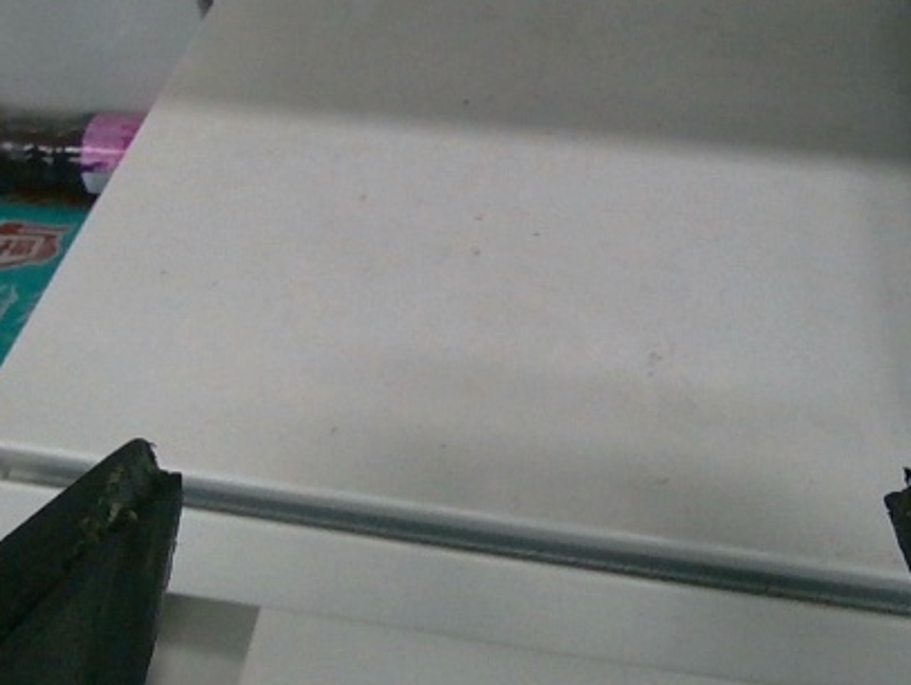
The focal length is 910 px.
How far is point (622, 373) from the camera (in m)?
0.24
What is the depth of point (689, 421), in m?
0.23
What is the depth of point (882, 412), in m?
0.23
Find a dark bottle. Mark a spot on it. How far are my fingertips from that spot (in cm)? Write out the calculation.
Where the fingertips would meet: pixel (537, 477), depth: about 10.0 cm
Dark bottle: pixel (28, 140), depth: about 60.0 cm
Ahead = object depth - fingertip depth = 60.0 - 10.0 = 50.0 cm
Right of the fingertips: about -29.5 cm
Down from the fingertips: about -11.1 cm
Straight-line distance = sqrt(ahead^2 + right^2 + down^2) = sqrt(50.0^2 + (-29.5)^2 + (-11.1)^2) = 59.1 cm
